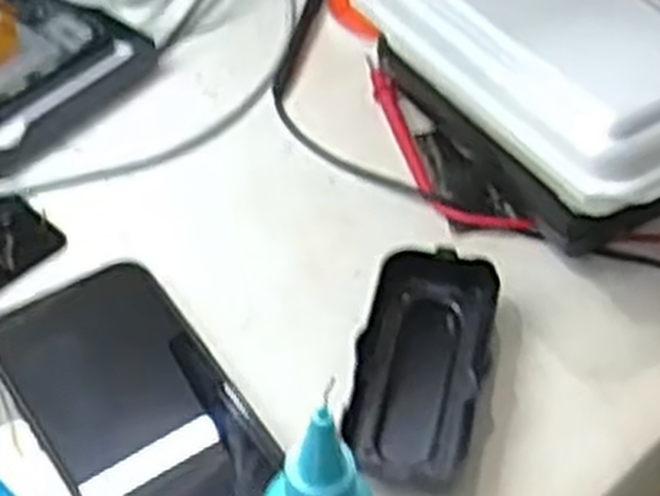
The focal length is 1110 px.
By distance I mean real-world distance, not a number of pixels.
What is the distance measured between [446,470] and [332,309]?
9.4cm

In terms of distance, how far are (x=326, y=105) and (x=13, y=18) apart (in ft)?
0.54

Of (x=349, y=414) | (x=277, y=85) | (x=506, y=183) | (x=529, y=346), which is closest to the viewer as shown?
(x=349, y=414)

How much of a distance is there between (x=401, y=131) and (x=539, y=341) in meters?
0.14

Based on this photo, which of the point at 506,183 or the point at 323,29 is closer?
the point at 506,183

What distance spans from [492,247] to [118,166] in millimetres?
182

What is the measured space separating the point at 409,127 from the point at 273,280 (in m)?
0.12

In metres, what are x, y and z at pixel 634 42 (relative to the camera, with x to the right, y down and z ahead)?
(0.135, -0.091, 0.494)

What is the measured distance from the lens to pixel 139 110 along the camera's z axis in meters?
0.57

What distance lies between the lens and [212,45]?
59.3 centimetres

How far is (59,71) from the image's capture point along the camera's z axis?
0.57 m

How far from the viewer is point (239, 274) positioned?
0.50 meters

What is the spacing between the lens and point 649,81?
49.1 centimetres

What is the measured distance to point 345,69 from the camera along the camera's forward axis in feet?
1.92

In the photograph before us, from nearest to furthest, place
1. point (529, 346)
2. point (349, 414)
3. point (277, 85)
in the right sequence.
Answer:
point (349, 414)
point (529, 346)
point (277, 85)

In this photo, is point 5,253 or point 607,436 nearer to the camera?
point 607,436

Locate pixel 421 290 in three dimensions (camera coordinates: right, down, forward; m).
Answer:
(0.040, 0.018, 0.482)

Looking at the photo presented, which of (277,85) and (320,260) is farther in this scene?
(277,85)

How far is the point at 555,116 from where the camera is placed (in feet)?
1.50

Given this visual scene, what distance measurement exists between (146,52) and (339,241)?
15.1 centimetres

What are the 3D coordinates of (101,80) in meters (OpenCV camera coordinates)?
(-0.113, -0.083, 0.570)

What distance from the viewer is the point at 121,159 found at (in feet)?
1.79

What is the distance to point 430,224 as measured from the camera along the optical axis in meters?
0.52
